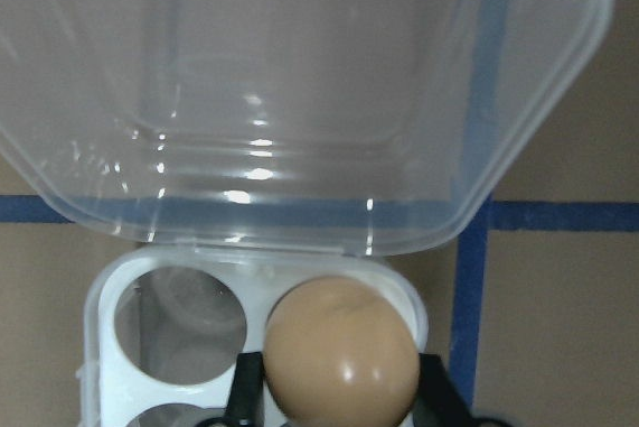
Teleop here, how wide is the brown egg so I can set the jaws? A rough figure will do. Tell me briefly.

About 0.04 meters, judging by the image.

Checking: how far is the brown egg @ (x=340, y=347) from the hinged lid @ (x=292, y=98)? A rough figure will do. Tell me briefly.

~0.08 meters

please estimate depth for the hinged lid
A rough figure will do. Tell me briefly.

Approximately 0.17 meters.

